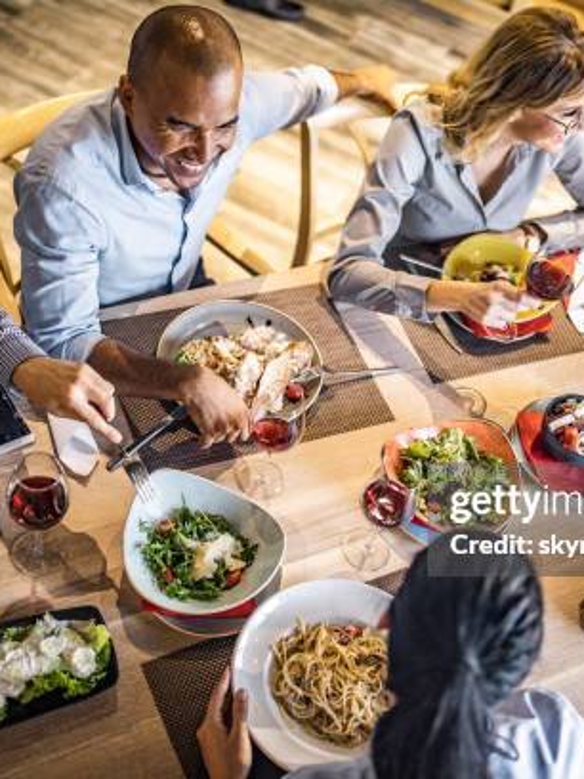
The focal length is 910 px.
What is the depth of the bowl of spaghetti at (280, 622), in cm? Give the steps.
Endpoints: (315, 579), (313, 765)
Physical size: about 29.2 cm
Size in the image = sqrt((315 - 313)^2 + (765 - 579)^2) = 186 px
Distance from the camera = focal length * physical size / size in the image = 910 * 29.2 / 186 = 142.9 cm
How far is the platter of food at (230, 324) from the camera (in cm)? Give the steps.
Endpoints: (176, 316), (321, 390)
Physical size: about 31.8 cm
Size in the image = sqrt((321 - 176)^2 + (390 - 316)^2) = 163 px
Distance from the camera = focal length * physical size / size in the image = 910 * 31.8 / 163 = 177.5 cm
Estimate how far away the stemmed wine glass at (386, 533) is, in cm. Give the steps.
Endpoints: (375, 477), (375, 577)
Physical size: about 18.2 cm
Size in the image = 577 - 477 = 100 px
Distance from the camera = focal length * physical size / size in the image = 910 * 18.2 / 100 = 165.6 cm
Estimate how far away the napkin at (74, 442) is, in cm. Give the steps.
Endpoints: (65, 418), (85, 478)
Physical size: about 11.5 cm
Size in the image = sqrt((85 - 65)^2 + (478 - 418)^2) = 63 px
Distance from the camera = focal length * physical size / size in the image = 910 * 11.5 / 63 = 166.1 cm
